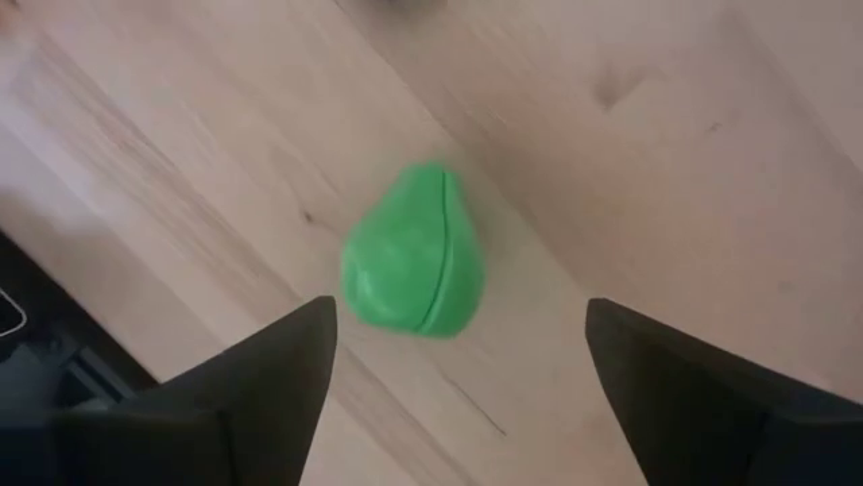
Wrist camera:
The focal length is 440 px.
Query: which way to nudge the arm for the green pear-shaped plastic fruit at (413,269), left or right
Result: left
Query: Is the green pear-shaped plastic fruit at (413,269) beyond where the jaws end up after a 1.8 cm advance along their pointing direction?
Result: Yes
